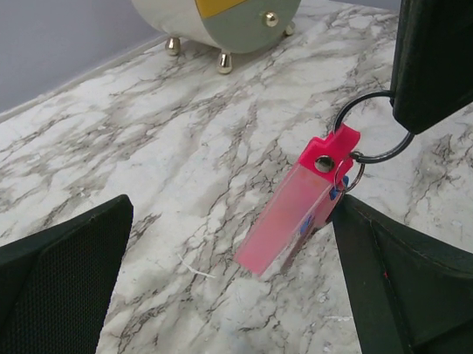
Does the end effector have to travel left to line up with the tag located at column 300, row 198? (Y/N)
N
